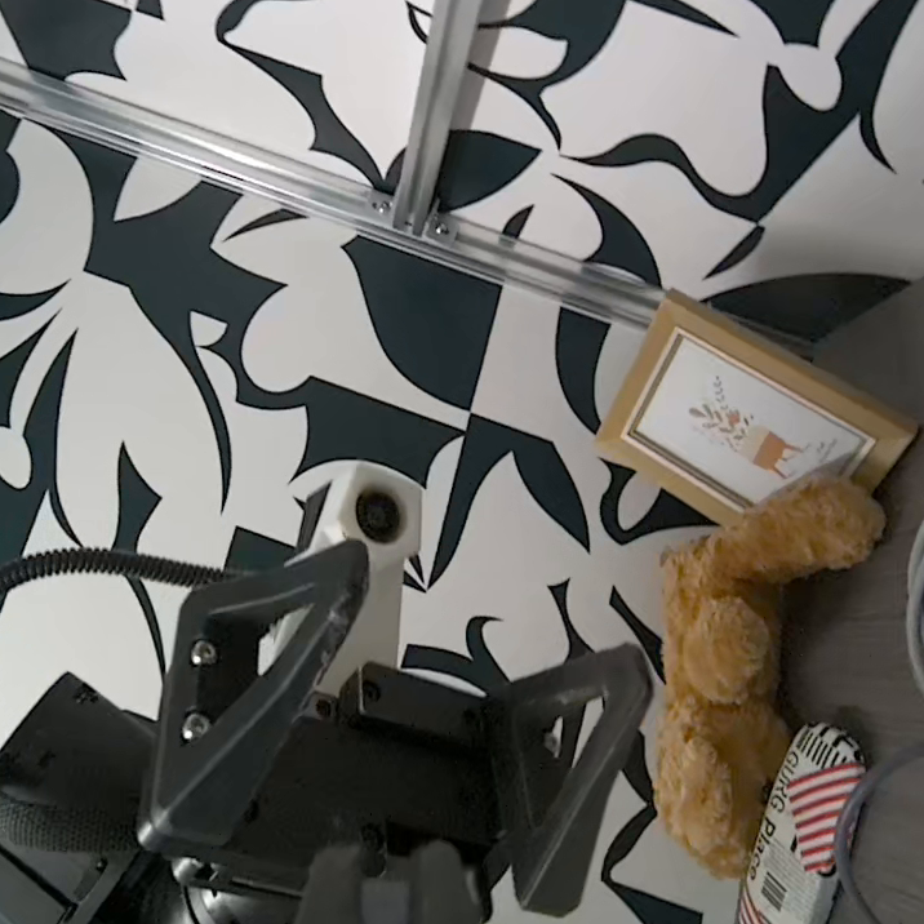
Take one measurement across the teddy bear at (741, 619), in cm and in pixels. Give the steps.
Physical size ~ 25.1 cm
Edges: (662, 819), (798, 480)
Size in pixels = sqrt((798 - 662)**2 + (819 - 480)**2) = 365 px
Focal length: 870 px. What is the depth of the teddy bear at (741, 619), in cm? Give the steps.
Depth = focal length * physical size / size in pixels = 870 * 25.1 / 365 = 59.8 cm
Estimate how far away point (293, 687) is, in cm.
21.4
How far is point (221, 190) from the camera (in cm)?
84.6
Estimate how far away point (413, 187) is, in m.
0.76
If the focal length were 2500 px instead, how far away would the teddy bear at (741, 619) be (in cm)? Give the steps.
Depth = focal length * physical size / size in pixels = 2500 * 25.1 / 365 = 171.9 cm
